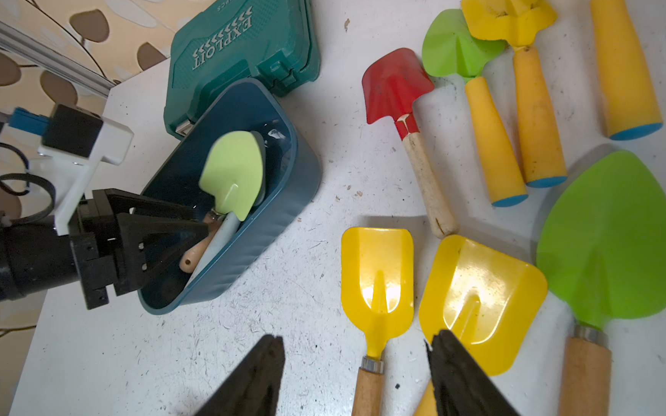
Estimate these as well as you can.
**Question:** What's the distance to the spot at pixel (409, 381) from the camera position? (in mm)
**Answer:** Roughly 206 mm.

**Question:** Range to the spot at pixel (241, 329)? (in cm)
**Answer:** I'd estimate 30.1 cm.

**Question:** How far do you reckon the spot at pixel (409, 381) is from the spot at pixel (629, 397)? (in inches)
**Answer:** Looks like 5.3 in.

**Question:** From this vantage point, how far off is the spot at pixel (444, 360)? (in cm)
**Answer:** About 7.9 cm.

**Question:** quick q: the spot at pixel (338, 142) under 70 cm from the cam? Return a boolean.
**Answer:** true

